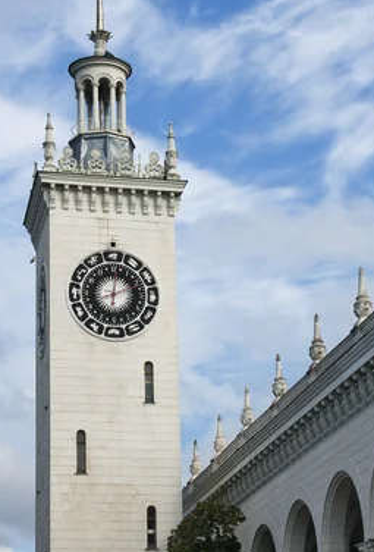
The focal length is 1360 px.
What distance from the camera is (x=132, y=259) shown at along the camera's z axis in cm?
5851

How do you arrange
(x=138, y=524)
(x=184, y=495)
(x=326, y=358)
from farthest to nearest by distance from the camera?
(x=184, y=495)
(x=138, y=524)
(x=326, y=358)

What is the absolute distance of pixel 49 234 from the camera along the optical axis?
58034 millimetres

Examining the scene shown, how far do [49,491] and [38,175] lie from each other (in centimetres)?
1340

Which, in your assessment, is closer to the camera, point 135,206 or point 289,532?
point 289,532

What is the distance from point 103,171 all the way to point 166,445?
12.2 metres

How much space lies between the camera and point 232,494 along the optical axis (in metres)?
56.5

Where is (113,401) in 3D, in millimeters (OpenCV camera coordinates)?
(-3036, 5191, 56469)

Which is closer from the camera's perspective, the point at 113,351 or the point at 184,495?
the point at 113,351

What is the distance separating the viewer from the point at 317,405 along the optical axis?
4334 centimetres

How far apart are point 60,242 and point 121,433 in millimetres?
8499

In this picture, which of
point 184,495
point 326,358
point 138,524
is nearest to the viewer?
point 326,358

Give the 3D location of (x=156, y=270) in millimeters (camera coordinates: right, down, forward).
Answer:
(-1322, -220, 58589)

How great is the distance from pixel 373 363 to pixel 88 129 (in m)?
26.9

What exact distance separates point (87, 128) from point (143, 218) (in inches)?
214

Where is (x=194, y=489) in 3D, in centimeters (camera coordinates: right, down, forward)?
(35, 1012, 6461)

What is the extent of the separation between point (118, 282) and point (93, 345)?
3.00m

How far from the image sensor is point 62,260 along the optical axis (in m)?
57.6

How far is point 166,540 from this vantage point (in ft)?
181

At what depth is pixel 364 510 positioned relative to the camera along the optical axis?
3942 cm

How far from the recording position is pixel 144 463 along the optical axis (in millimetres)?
56139

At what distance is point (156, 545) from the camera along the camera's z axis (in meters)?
55.1

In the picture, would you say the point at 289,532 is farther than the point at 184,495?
No
